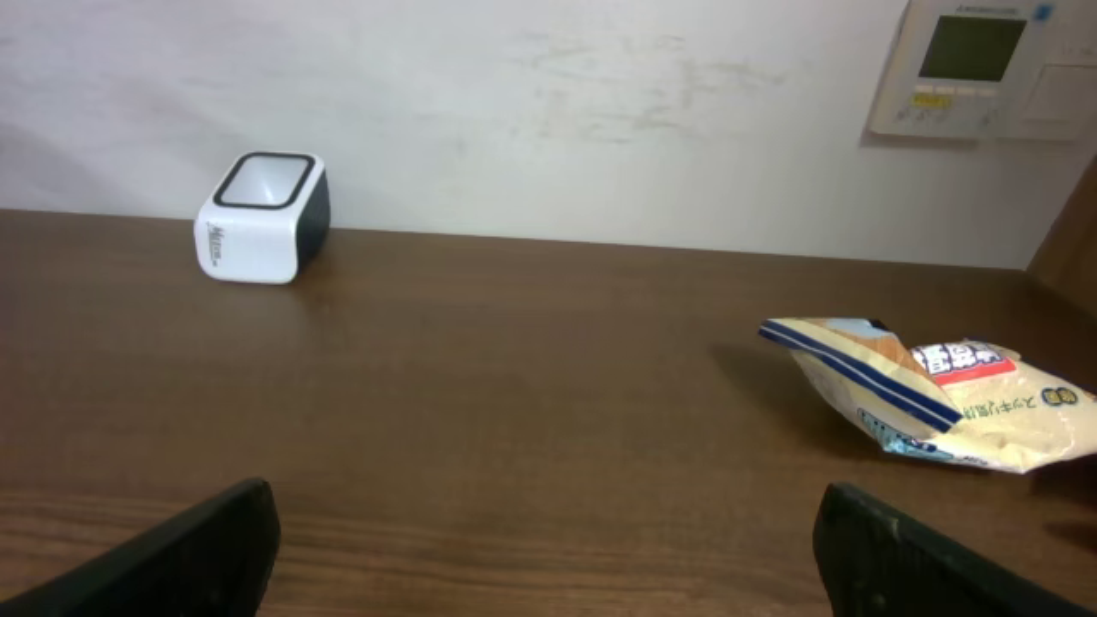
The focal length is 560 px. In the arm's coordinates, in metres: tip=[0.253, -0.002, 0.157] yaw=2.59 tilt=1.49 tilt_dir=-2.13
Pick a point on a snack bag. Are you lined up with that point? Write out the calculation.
Snack bag: pixel (1022, 413)
Where the gripper would land, going straight down: below the picture
Offset right in the picture ≈ 0.300 m
Offset up in the picture ≈ 0.199 m
Picture right, in the arm's axes = (cos(yaw), sin(yaw)) = (cos(2.59), sin(2.59)) = (-0.852, 0.524)
Picture up, in the arm's axes = (-sin(yaw), cos(yaw)) = (-0.524, -0.852)
Move = offset right × picture right + offset up × picture up = 0.300 × (-0.852, 0.524) + 0.199 × (-0.524, -0.852) = (-0.360, -0.012) m
Target = tip + move = (0.253, -0.002) + (-0.360, -0.012) = (-0.107, -0.014) m
Length of the move = √((-0.360)² + (-0.012)²) = 0.360 m
Lined up (within 0.02 m)? 0.360 ≥ 0.02, so no
